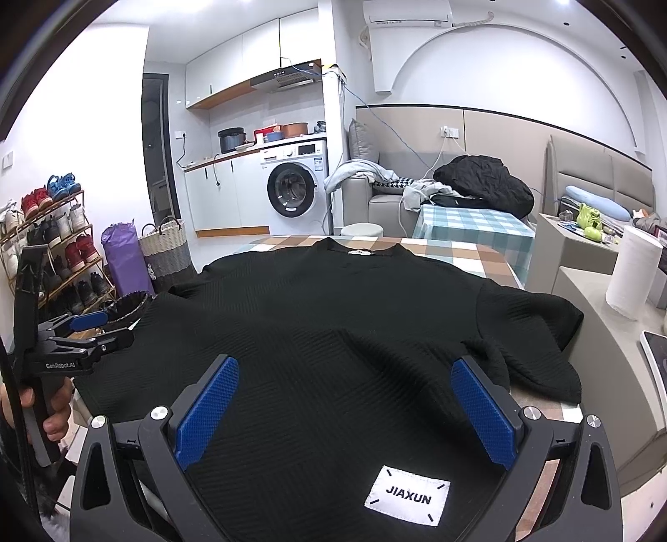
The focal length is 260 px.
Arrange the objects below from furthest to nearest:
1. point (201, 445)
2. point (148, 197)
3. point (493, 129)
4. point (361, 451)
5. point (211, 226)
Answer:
point (211, 226) → point (493, 129) → point (148, 197) → point (361, 451) → point (201, 445)

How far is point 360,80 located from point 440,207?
187.2 cm

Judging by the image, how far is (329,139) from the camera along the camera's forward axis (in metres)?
1.989

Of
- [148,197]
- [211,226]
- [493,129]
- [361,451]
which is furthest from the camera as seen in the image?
[211,226]

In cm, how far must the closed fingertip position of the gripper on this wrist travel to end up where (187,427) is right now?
8.5

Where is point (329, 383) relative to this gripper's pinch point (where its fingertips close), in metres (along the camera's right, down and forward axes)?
(-0.016, 0.062, 0.118)

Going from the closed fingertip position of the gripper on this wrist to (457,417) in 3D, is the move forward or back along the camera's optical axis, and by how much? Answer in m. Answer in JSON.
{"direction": "forward", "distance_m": 0.047}

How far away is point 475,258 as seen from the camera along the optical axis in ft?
1.843

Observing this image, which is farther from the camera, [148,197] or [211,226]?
[211,226]

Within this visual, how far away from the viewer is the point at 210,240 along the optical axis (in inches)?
99.13

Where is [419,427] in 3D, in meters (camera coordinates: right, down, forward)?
(0.068, 0.127, 0.198)

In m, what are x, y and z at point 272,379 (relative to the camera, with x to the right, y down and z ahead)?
(-0.075, 0.098, 0.249)

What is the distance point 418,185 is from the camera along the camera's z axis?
5.750 ft

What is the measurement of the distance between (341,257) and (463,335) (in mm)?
332

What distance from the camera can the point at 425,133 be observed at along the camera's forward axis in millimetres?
2253

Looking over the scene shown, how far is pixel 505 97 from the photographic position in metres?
1.812

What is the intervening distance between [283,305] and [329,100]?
7.263ft

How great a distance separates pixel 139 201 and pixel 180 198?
1.318 meters

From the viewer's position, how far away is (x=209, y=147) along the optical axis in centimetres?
275.9

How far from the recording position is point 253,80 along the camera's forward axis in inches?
77.35

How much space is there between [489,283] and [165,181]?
3.560 metres

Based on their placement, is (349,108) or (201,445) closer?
(201,445)

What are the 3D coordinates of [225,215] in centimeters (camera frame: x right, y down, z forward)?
(-137.6, -82.9, 265.0)

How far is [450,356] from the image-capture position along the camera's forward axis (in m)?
0.229

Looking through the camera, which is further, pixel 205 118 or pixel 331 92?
pixel 205 118

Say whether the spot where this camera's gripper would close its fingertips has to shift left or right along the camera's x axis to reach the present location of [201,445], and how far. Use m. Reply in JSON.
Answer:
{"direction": "left", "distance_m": 0.054}

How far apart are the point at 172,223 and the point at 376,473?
193.7 cm
